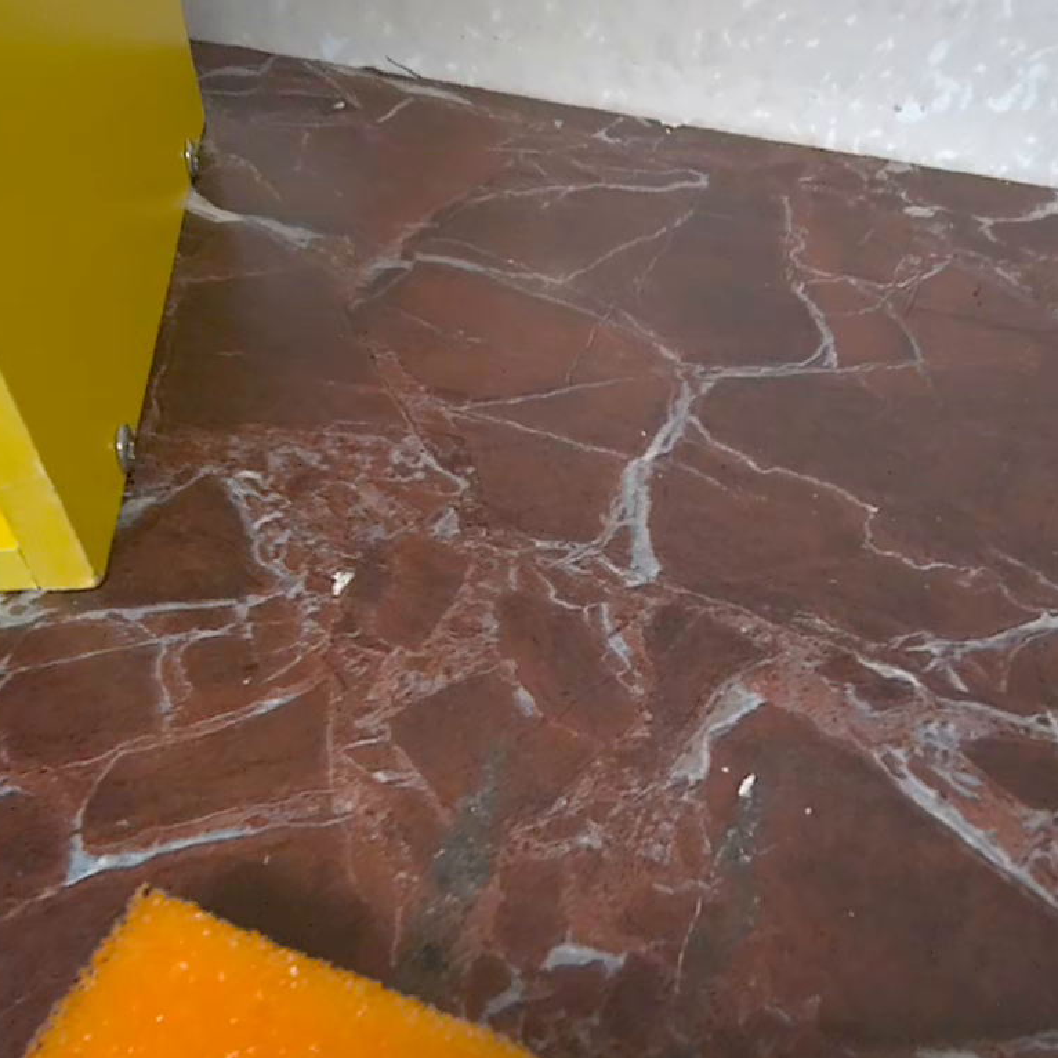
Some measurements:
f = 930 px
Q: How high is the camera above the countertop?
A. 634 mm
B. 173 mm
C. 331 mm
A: B
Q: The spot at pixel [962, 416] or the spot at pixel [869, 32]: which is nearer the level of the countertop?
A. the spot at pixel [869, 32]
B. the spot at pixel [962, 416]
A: B
